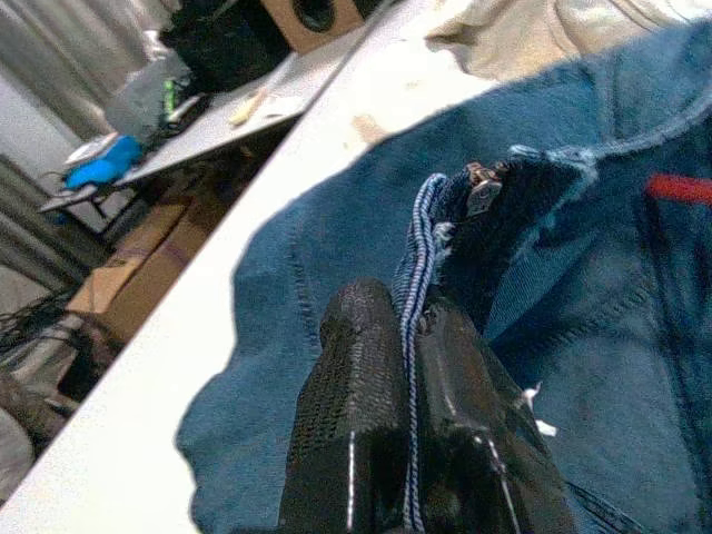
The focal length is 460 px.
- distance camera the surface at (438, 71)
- 17.0in.
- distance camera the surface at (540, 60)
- 14.0in.
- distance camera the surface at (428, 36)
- 17.9in.
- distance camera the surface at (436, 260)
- 3.3in.
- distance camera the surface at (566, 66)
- 6.4in.
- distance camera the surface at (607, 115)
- 5.8in.
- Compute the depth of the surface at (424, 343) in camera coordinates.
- 2.8in.
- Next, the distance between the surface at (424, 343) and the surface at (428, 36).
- 18.3in.
